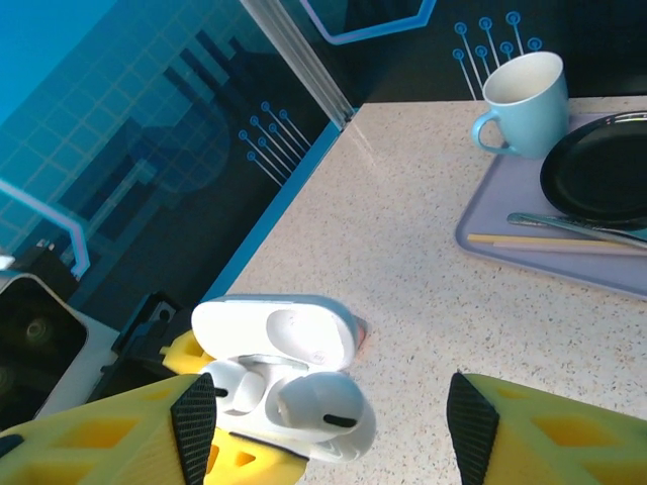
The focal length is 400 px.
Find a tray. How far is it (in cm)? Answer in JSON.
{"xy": [509, 189], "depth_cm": 49.3}
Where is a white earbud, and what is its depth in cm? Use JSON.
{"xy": [239, 386], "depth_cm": 11.7}
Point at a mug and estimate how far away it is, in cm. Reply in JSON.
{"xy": [529, 121], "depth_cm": 44.2}
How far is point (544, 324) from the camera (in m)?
0.39
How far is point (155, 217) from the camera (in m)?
0.69
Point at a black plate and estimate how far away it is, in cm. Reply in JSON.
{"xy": [593, 172], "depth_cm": 42.9}
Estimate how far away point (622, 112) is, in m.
0.44
